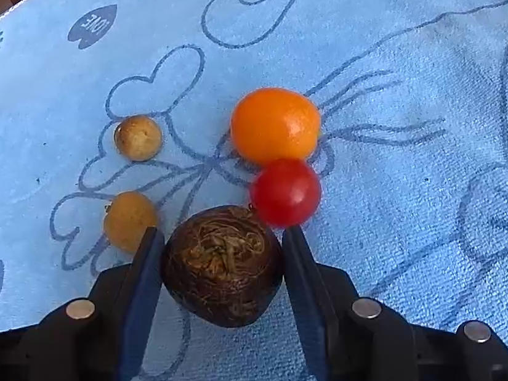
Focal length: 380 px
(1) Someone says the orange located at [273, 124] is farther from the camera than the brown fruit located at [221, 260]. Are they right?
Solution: yes
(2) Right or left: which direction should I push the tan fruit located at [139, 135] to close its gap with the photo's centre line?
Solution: right
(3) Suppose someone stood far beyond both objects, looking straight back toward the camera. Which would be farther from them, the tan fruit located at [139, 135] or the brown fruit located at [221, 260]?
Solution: the brown fruit
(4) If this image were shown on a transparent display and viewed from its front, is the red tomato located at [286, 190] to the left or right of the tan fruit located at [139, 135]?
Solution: right
